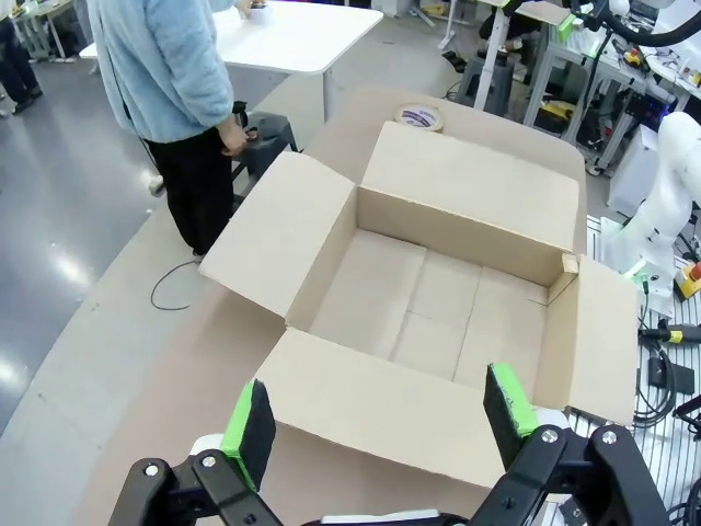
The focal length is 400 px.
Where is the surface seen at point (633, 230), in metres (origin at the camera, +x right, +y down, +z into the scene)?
(0.639, -0.082, 0.725)

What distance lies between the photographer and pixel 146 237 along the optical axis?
1.788m

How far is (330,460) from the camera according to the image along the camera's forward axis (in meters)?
0.467

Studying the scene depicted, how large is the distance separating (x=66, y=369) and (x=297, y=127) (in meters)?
1.784

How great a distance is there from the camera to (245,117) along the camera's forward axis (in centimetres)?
150.7

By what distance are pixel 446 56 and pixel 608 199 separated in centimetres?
177.5

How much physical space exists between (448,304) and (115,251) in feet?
5.731

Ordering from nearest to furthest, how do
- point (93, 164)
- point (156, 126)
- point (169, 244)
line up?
1. point (156, 126)
2. point (169, 244)
3. point (93, 164)

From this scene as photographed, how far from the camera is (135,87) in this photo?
835 mm

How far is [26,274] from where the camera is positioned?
5.447ft

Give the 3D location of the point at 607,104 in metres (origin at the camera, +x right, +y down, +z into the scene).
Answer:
(1.642, -1.031, 1.987)

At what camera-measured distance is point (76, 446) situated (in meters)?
1.212

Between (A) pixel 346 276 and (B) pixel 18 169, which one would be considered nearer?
(A) pixel 346 276

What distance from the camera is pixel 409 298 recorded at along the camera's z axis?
1.971 feet

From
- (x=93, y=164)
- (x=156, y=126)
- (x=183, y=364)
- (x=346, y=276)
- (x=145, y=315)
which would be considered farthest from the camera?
(x=93, y=164)

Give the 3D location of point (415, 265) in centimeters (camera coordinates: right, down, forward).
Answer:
(10.8, -0.2, 63.3)

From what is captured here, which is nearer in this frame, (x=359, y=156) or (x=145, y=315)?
(x=359, y=156)

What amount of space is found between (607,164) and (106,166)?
3.090m

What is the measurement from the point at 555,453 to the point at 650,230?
2.770 feet

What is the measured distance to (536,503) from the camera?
0.227ft

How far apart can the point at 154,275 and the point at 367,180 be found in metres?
1.416

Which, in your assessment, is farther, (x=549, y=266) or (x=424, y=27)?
(x=424, y=27)

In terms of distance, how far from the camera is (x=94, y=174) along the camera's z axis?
6.738ft
